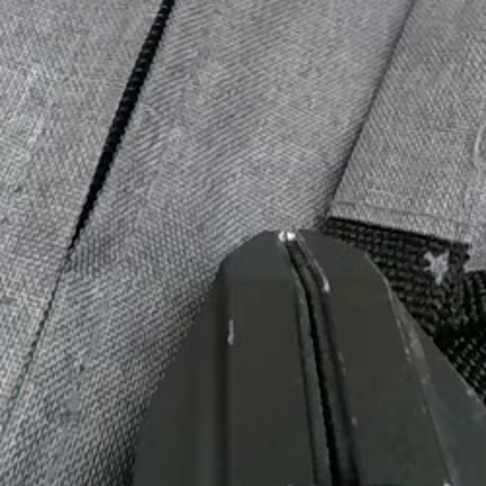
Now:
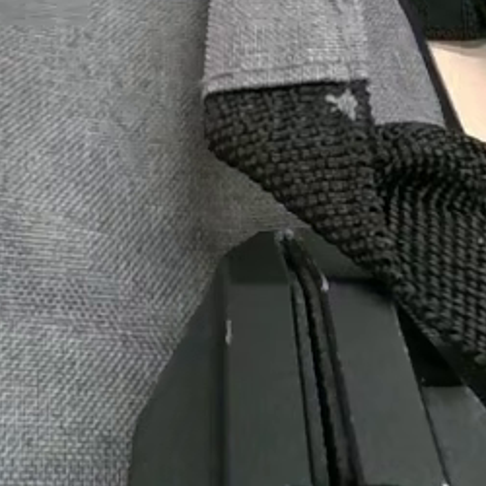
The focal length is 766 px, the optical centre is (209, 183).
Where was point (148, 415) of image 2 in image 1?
on the gripper
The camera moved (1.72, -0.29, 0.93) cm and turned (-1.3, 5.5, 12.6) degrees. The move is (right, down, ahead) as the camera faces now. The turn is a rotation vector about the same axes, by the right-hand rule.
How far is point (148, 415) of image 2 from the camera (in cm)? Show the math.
In image 1: it moves with the camera, so can't triangulate
Estimated depth ≈ 7.1 cm
